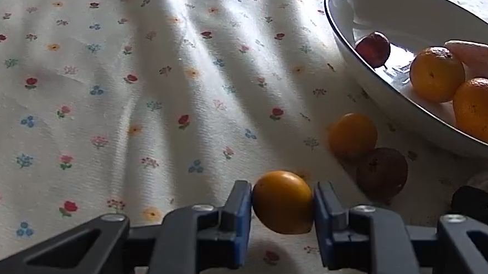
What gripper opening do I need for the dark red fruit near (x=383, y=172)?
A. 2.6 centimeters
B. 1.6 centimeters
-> A
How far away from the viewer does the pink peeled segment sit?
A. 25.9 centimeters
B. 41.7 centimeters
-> A
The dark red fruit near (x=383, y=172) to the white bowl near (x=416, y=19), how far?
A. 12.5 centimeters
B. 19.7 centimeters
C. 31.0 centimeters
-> B
